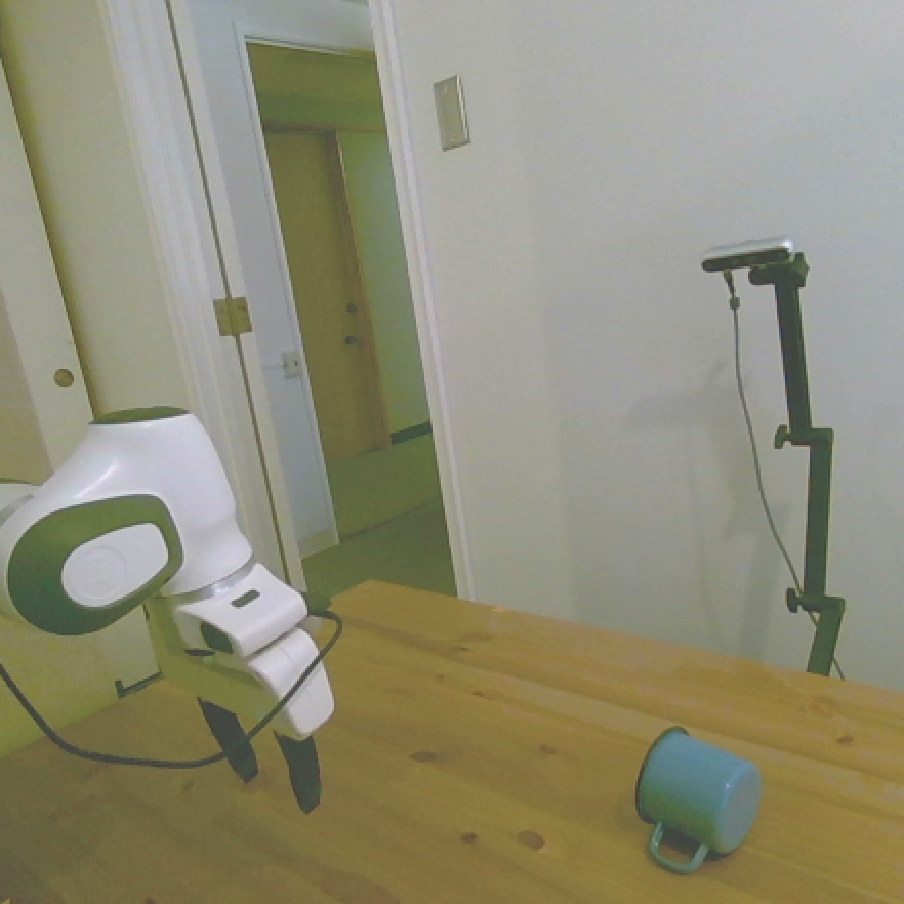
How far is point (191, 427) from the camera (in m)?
0.58
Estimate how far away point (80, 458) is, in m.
0.55
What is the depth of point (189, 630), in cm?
59.7
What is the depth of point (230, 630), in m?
0.58
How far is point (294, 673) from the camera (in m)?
0.59
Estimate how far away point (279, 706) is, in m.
0.60
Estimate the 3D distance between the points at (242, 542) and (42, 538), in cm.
15.2
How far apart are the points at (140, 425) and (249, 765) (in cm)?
34.0
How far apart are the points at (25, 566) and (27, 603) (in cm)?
2.4
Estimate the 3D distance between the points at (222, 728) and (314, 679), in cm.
15.8
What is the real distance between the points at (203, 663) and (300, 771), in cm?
11.8
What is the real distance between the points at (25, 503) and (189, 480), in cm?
10.3
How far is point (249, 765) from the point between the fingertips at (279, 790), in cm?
4.2
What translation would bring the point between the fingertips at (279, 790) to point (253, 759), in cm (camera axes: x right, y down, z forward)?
-3.0, -1.9, 2.4
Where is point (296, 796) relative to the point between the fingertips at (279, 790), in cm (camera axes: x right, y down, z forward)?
2.5, -1.1, -4.2
